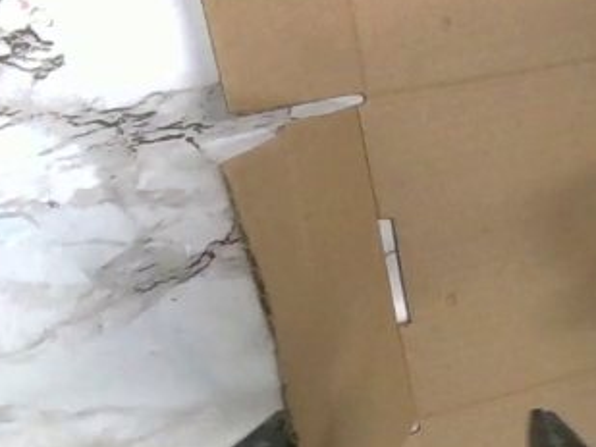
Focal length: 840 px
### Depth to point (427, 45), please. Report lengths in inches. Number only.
8.8

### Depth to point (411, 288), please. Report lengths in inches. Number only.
9.1

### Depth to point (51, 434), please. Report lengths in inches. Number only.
8.7

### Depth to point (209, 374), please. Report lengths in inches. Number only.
8.9

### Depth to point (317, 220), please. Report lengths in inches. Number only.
8.5

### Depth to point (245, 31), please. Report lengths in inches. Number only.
8.6

